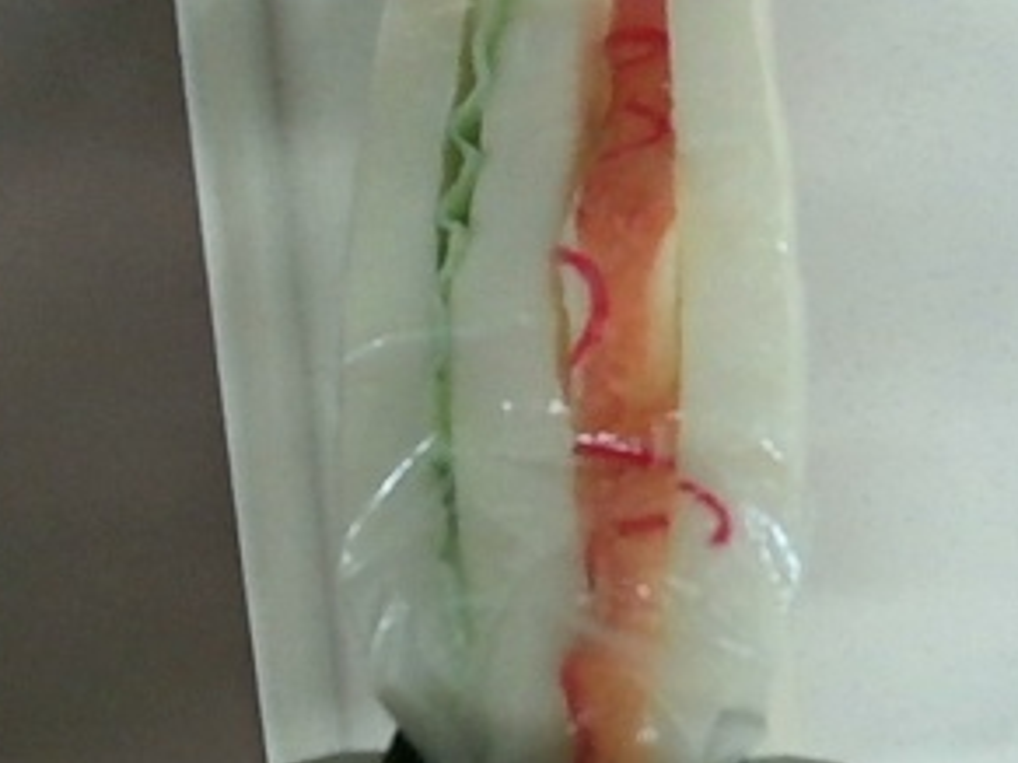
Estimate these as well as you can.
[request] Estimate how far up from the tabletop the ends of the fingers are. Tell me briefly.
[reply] I'd estimate 81 mm.
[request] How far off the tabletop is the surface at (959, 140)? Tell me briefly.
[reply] Its height is 0 mm.
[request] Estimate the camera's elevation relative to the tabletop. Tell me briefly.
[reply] It's 222 mm up.
